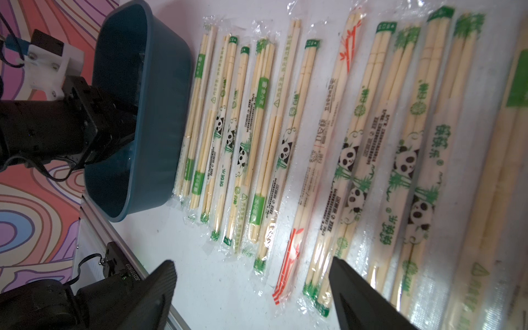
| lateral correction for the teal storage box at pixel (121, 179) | left |
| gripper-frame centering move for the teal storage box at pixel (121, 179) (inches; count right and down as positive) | (-9, 3) |
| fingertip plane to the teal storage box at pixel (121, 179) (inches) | 8 |
